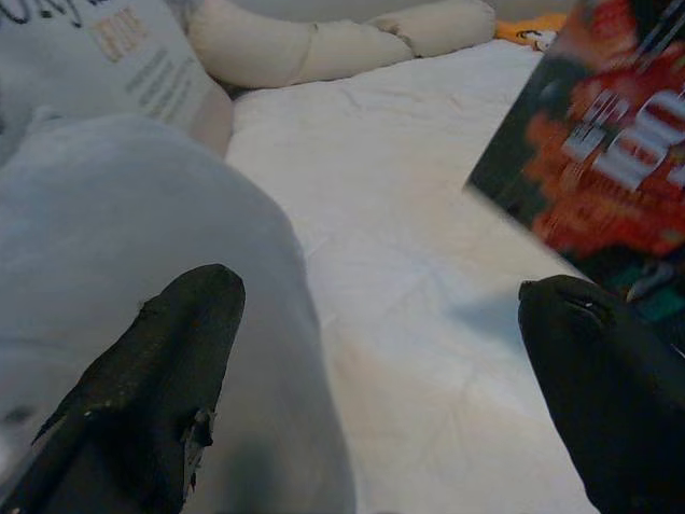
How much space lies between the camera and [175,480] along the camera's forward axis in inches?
2.76

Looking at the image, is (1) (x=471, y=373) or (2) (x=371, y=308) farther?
(2) (x=371, y=308)

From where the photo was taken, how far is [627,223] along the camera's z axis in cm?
22.5

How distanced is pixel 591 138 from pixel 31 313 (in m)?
0.26

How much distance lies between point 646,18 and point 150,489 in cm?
24.1

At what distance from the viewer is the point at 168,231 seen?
0.807 feet

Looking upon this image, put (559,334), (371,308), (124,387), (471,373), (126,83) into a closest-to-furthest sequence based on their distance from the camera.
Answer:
(124,387) → (559,334) → (471,373) → (371,308) → (126,83)

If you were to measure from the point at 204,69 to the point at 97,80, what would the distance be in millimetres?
466

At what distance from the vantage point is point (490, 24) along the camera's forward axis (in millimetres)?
1118

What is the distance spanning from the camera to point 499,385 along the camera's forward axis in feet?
1.05

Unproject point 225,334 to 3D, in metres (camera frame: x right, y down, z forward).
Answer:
(-0.025, 0.016, 0.094)

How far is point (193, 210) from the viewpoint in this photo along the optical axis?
0.28 m

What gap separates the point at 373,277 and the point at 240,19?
0.83m

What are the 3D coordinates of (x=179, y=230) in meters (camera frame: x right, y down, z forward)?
(-0.093, -0.015, 0.252)

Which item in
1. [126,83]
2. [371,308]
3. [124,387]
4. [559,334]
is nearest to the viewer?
[124,387]

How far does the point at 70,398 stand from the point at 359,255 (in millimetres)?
420

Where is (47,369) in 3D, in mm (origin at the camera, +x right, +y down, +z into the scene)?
(-105, 40, 158)

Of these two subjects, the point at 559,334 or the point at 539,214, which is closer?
the point at 559,334

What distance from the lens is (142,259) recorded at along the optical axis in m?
0.22

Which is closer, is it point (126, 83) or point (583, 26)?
point (583, 26)

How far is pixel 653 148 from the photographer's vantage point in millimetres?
204

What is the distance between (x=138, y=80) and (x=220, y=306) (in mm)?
606

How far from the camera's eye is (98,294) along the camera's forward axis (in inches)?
7.50
